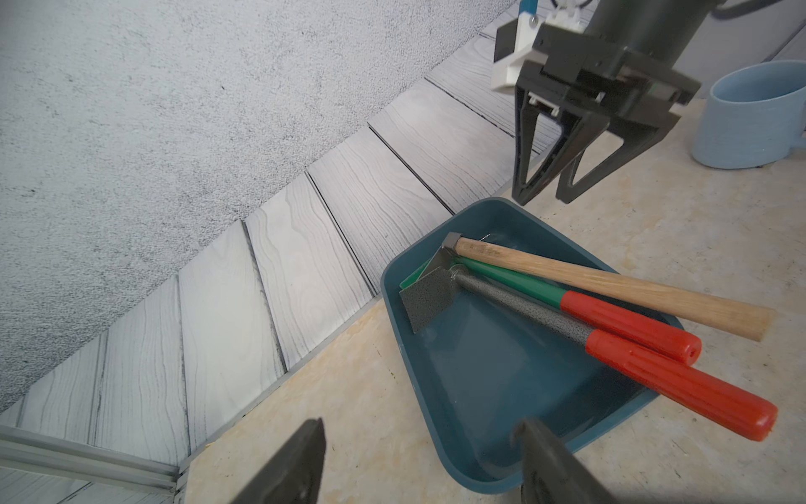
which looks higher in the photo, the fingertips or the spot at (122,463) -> In the photo, the fingertips appear higher than the spot at (122,463).
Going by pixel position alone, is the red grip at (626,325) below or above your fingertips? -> In the image, the red grip at (626,325) is above the fingertips.
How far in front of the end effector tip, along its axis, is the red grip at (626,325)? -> Around 12.6 centimetres to go.
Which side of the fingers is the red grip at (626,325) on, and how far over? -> My estimate is 17.7 centimetres right.
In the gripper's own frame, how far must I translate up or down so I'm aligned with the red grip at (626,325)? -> It's 5.7 centimetres down in the gripper's frame.
